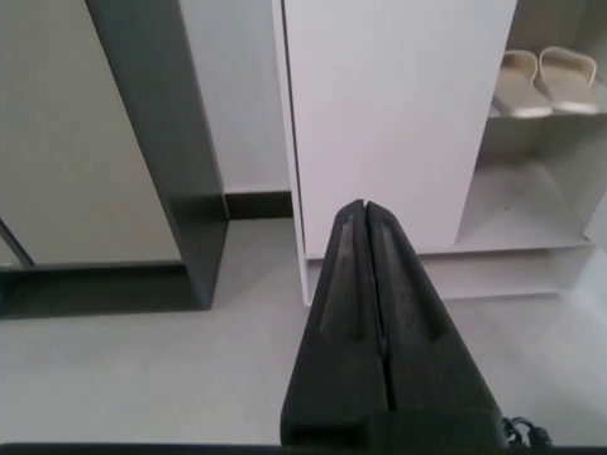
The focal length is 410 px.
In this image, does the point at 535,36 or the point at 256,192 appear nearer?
the point at 535,36

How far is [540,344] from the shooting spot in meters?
0.695

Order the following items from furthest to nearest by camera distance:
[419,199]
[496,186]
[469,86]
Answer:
[496,186] → [419,199] → [469,86]

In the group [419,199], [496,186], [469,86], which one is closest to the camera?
[469,86]

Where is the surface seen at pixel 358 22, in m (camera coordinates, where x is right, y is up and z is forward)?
(0.059, 0.222, 0.450)

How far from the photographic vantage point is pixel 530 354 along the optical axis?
682 mm

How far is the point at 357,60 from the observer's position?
47.6 cm

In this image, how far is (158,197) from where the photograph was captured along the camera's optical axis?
59.9 centimetres

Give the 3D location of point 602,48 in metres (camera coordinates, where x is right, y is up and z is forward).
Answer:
(0.463, 0.278, 0.617)

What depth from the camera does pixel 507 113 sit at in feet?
1.804

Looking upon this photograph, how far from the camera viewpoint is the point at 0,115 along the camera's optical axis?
523mm

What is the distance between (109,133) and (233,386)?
0.419 metres

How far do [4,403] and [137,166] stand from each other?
45.9 cm

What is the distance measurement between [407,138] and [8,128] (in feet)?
1.628

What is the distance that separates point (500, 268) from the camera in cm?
78.0

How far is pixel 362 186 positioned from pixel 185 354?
0.419 metres

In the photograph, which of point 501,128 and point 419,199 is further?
point 501,128

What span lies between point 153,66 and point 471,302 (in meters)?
0.659

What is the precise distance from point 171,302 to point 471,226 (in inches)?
21.48

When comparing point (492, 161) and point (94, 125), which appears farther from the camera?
point (492, 161)

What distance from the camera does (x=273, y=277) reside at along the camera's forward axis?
0.837m

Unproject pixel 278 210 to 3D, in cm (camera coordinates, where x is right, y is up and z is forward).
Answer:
(-5.6, 3.8, 95.8)

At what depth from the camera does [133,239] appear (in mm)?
652
